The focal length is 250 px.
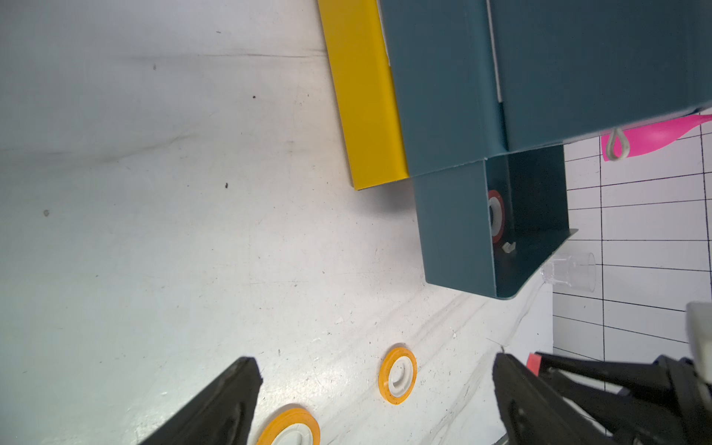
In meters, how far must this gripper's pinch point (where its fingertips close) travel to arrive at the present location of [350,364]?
0.179

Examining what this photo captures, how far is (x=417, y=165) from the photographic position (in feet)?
0.604

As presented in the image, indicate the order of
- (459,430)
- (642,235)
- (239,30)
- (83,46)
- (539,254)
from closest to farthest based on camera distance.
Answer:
(83,46) → (239,30) → (539,254) → (459,430) → (642,235)

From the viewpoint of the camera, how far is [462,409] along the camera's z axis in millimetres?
388

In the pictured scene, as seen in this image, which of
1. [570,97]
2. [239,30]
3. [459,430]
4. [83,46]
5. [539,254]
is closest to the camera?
[570,97]

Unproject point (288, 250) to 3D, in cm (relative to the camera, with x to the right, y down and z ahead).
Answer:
(-6.5, 2.3, 21.3)

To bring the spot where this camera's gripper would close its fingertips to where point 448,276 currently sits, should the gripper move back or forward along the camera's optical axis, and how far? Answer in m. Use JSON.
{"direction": "forward", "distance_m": 0.092}

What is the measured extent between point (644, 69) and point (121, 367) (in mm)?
289

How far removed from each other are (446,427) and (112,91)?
0.486m

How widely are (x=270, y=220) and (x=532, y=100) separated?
188 millimetres

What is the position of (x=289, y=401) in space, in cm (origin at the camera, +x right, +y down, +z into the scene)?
(-6.4, 14.2, 21.1)

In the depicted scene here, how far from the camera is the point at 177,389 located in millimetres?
163

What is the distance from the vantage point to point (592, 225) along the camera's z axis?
63.8cm

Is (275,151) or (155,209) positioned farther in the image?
(275,151)

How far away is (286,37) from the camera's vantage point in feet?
0.712

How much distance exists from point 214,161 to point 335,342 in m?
0.181

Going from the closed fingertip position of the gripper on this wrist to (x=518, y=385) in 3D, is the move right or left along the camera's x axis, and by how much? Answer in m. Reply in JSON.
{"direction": "right", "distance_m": 0.047}

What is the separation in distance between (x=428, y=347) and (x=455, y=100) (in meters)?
0.294

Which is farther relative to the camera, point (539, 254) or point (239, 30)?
point (539, 254)

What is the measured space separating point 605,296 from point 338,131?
29.77 inches

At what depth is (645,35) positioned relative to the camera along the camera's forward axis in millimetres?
94

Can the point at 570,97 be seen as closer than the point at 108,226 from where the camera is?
Yes

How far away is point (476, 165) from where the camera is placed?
15.4 cm

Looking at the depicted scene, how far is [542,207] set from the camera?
28.9 cm

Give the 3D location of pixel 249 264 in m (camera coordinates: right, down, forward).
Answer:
(-0.089, 0.031, 0.193)

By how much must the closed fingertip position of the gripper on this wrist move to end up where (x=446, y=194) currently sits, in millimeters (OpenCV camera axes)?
(57, -69, 79)

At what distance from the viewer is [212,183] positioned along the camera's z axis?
0.179m
